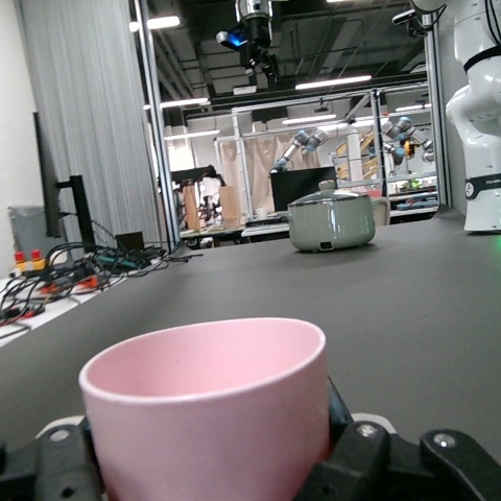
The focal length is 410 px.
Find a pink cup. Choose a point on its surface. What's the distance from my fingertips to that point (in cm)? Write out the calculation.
Where the fingertips would meet: pixel (227, 407), depth ≈ 16.4 cm
Pink cup: pixel (206, 411), depth ≈ 9.0 cm
Forward = object depth - fingertip depth = 9.0 - 16.4 = -7.4 cm
Right of the fingertips ≈ 0.0 cm
Down from the fingertips ≈ -2.7 cm
Distance = sqrt(forward^2 + right^2 + down^2) = sqrt((-7.4)^2 + 0.0^2 + (-2.7)^2) = 7.9 cm
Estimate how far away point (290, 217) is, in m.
1.170
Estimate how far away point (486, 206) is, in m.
1.002
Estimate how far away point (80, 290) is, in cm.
103.3
